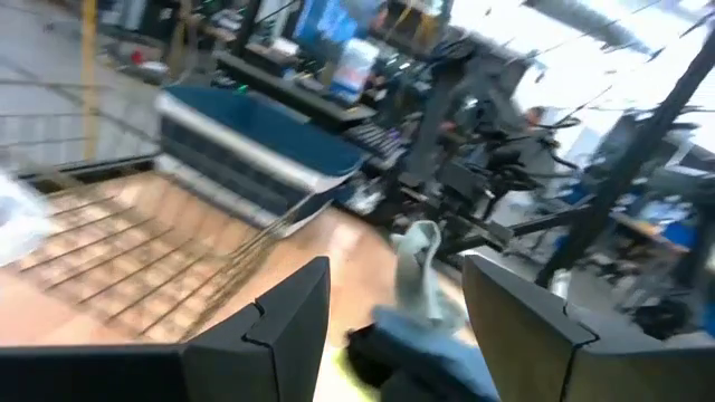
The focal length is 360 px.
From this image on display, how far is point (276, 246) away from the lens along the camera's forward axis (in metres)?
0.53

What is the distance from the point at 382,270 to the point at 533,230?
1.108 feet

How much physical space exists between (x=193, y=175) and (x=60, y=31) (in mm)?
5254

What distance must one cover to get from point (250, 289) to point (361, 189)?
48.8cm

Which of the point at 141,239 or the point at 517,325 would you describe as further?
the point at 141,239

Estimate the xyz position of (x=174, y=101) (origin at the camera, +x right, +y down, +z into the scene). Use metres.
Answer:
(-0.258, -0.145, 0.501)

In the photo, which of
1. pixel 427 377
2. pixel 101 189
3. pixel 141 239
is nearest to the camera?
pixel 427 377

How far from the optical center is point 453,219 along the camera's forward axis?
1.661ft

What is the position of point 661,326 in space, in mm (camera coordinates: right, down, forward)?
(604, 244, 716)

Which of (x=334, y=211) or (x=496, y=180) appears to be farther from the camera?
(x=334, y=211)

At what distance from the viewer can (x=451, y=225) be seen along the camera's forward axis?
0.51 m

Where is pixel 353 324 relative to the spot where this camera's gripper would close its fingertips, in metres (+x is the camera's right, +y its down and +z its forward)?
(-0.018, 0.127, 0.333)

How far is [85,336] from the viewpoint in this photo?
0.910ft

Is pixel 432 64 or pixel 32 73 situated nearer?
pixel 432 64

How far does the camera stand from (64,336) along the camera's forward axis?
0.27 meters

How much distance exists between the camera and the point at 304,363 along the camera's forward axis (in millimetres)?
77

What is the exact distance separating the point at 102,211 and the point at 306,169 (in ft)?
0.81

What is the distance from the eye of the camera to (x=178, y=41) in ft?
13.97

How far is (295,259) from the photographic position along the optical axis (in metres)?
0.52

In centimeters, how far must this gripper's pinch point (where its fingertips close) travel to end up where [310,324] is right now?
3.7

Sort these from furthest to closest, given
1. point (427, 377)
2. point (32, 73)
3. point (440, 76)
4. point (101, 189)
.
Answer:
point (32, 73) → point (440, 76) → point (101, 189) → point (427, 377)

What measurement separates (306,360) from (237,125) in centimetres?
73.3

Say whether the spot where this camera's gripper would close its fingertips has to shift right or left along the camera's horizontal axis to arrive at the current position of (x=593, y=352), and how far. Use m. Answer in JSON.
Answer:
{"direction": "right", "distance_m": 0.026}

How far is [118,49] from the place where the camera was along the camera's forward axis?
4232 millimetres

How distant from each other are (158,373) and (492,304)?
0.07 m

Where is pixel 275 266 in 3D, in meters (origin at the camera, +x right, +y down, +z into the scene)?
(-0.113, 0.082, 0.481)

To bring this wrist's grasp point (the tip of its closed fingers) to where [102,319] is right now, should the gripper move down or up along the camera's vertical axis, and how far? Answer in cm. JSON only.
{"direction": "down", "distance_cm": 7.6}
